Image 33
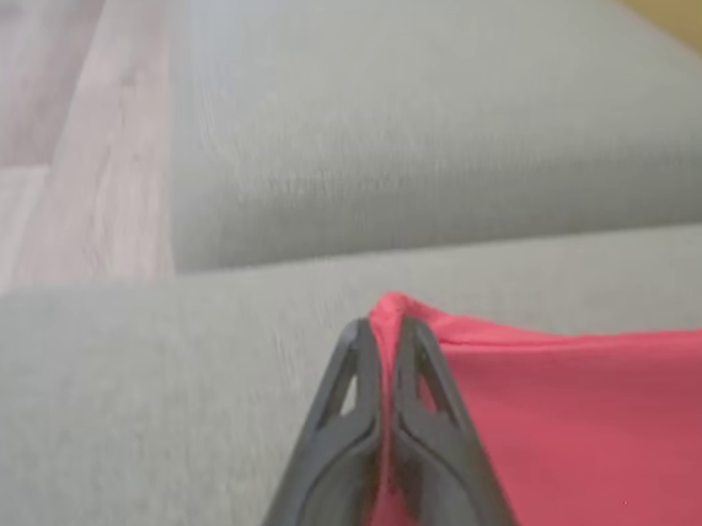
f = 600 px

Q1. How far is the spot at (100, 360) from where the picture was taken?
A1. 25.7 cm.

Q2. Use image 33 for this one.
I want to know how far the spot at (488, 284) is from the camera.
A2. 29.7 cm.

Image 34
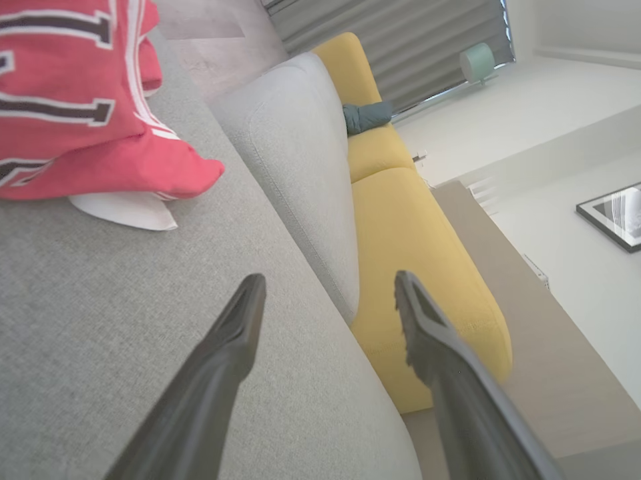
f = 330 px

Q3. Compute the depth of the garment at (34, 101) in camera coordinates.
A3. 11.5 cm.

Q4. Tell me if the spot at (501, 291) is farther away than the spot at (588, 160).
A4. No.

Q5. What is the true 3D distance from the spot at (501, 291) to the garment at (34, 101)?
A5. 129.4 cm.

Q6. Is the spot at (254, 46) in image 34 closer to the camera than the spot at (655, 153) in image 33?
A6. No.

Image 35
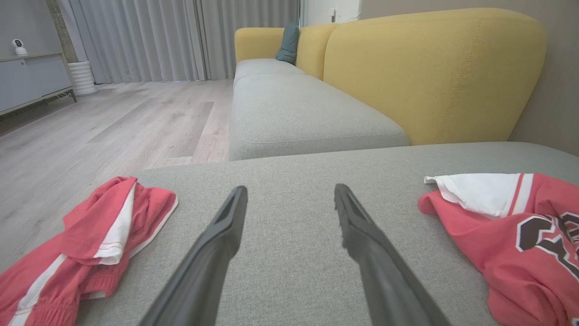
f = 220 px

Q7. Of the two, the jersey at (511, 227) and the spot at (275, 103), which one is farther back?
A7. The spot at (275, 103).

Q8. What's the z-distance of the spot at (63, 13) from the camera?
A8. 248.5 cm.

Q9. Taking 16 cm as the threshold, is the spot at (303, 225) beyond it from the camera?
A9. Yes.

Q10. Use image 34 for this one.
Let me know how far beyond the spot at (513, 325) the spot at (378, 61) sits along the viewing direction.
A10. 239.2 cm.

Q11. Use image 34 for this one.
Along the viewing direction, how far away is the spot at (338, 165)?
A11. 123.1 cm.

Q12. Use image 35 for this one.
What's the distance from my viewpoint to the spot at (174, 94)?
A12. 257.6 cm.

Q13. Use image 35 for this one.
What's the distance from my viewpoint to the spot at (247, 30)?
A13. 250.3 cm.

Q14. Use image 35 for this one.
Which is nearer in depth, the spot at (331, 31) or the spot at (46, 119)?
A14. The spot at (331, 31).

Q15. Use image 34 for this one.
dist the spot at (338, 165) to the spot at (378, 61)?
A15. 273.7 cm.

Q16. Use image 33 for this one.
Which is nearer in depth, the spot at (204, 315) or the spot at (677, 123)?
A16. The spot at (204, 315).

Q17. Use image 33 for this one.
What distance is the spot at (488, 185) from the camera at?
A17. 46.3 cm.

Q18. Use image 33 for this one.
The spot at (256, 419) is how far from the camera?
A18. 23.0 cm.

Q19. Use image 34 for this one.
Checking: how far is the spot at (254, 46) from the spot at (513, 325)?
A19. 223.7 cm.

